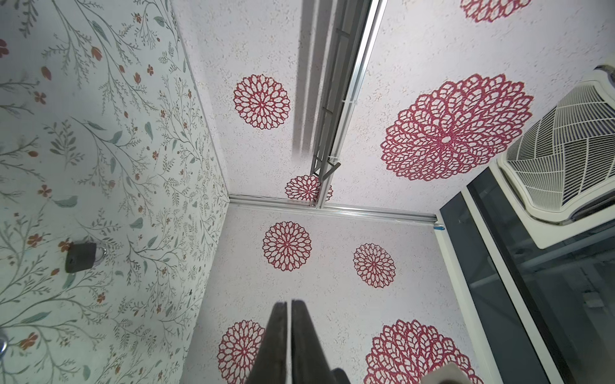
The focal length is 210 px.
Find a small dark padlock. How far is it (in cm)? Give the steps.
Pixel: (82, 252)
Opposite edges: (81, 243), (81, 270)
Size in pixels = 270 - 243 = 27 px
Real size ≈ 3.3 cm
Distance from the camera = focal length * real size / size in pixels = 210 * 3.3 / 27 = 25.7 cm
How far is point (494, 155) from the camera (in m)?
0.696
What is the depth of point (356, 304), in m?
0.774
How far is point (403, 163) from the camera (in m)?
0.754
